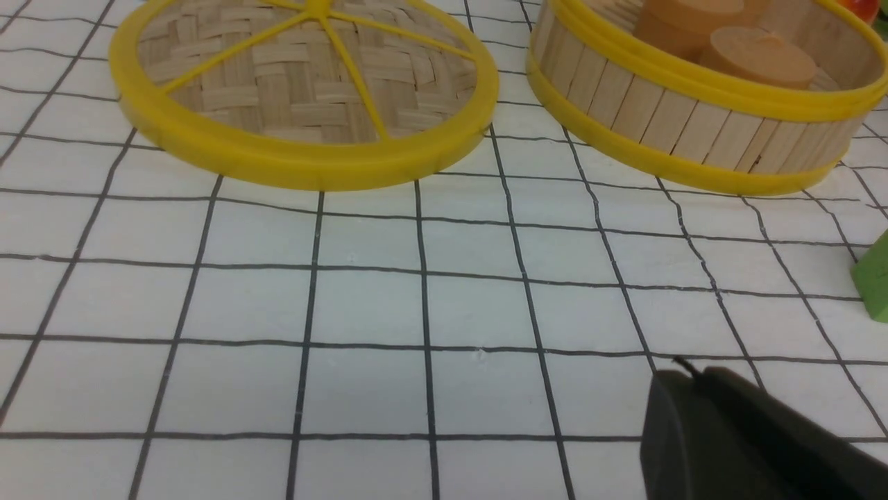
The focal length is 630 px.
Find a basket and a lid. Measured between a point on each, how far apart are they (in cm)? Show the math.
Basket: pixel (701, 119), depth ≈ 33.8 cm
Lid: pixel (304, 89), depth ≈ 31.6 cm
Offset in the image plane ≈ 20.8 cm
Depth offset = 33.8 - 31.6 = 2.2 cm
Straight-line distance = √(offset in the image plane² + depth offset²) = √(20.8² + 2.2²) = 20.9 cm
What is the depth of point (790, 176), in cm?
36.6
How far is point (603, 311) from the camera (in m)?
0.281
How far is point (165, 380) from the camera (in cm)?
22.0
